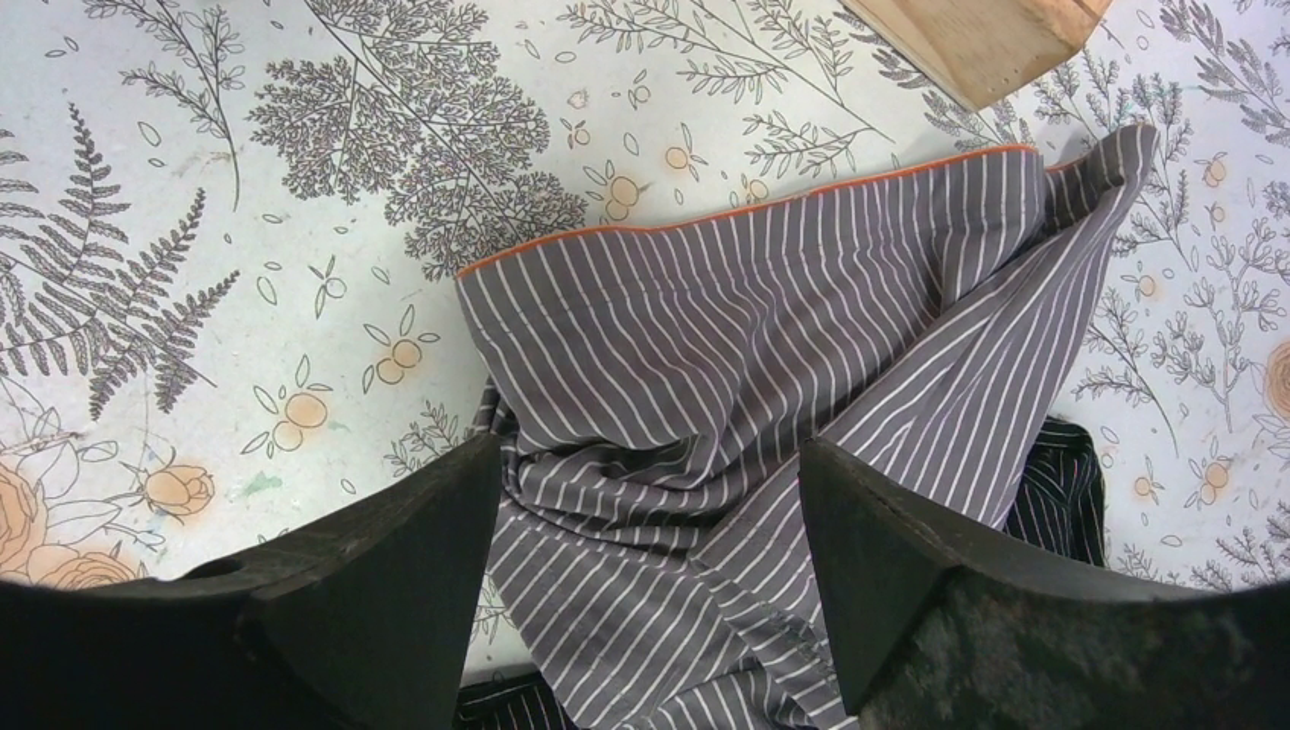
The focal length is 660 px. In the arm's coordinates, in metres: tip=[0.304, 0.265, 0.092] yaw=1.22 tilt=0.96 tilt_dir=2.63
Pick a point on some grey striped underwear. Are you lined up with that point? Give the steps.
Grey striped underwear: at (861, 312)
Going straight down, the gripper lands at: (611, 439)
Error right in the picture ≈ 0.096 m
Error up in the picture ≈ 0.045 m
Picture right, in the arm's axes = (cos(yaw), sin(yaw)) = (cos(1.22), sin(1.22)) = (0.344, 0.939)
Picture up, in the arm's axes = (-sin(yaw), cos(yaw)) = (-0.939, 0.344)
Move = error right * picture right + error up * picture up = 0.096 * (0.344, 0.939) + 0.045 * (-0.939, 0.344) = (-0.009, 0.106) m
New position = tip + move = (0.304, 0.265) + (-0.009, 0.106) = (0.295, 0.371) m
Distance to move = sqrt((-0.009)^2 + 0.106^2) = 0.106 m
Lined up (within 0.02 m)? 0.106 >= 0.02, so no
